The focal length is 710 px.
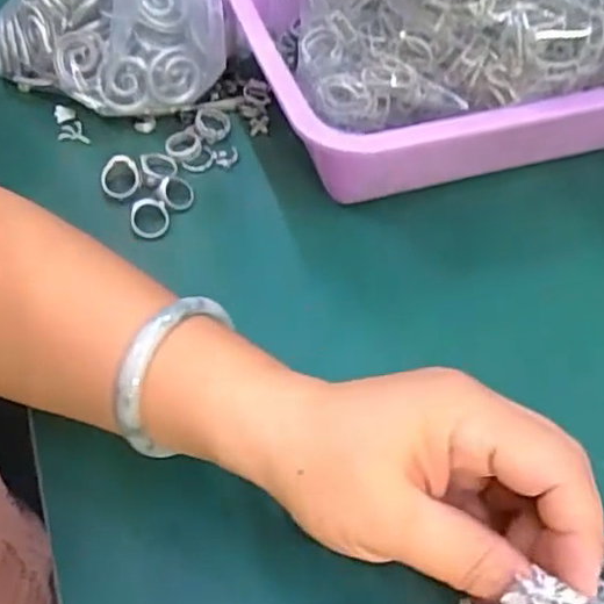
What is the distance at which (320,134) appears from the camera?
1.222 ft

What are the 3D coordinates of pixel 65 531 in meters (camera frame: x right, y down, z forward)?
(-0.111, 0.106, 0.326)

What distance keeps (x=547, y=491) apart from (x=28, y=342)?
0.203 m

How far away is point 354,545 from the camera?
0.236 m

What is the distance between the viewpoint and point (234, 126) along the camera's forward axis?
1.580 feet

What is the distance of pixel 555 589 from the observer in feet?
0.738

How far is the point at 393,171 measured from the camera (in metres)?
0.408

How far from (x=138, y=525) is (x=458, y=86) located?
286 mm

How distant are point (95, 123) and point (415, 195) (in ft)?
0.716

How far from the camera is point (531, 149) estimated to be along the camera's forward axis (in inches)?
17.91

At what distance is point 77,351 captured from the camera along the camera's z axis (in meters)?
0.289

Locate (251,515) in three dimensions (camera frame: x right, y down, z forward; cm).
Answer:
(-2.5, 10.0, 33.8)

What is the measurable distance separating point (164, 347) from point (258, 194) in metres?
0.210

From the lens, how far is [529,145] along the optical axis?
0.447 m

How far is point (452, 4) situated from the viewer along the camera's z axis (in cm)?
37.3

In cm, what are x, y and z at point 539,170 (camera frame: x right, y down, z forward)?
(15.3, -8.7, 47.7)

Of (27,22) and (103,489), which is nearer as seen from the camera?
(103,489)

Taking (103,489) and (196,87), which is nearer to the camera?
(103,489)

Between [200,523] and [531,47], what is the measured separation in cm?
28.6

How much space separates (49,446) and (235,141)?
0.780 feet
